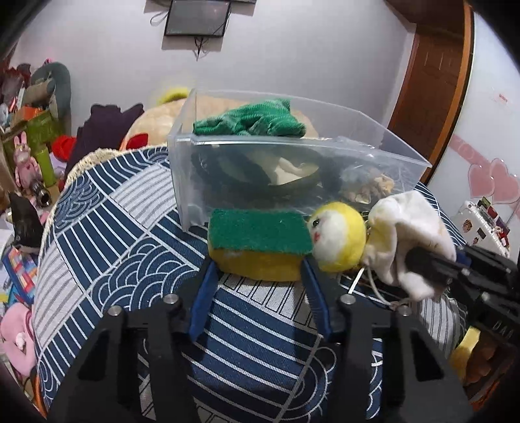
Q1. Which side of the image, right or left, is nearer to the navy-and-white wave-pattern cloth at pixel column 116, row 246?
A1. left

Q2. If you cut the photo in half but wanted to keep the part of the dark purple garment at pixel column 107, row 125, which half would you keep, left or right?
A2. left

